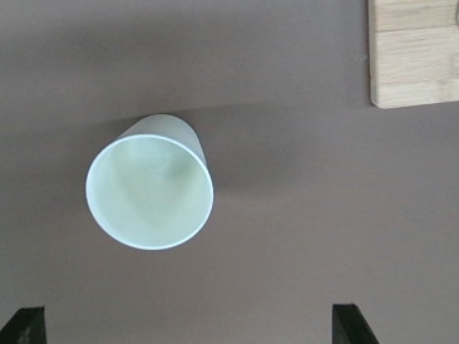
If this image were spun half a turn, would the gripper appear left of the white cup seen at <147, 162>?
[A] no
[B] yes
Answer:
B
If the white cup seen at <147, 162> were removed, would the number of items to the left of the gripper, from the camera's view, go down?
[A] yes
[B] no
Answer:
A
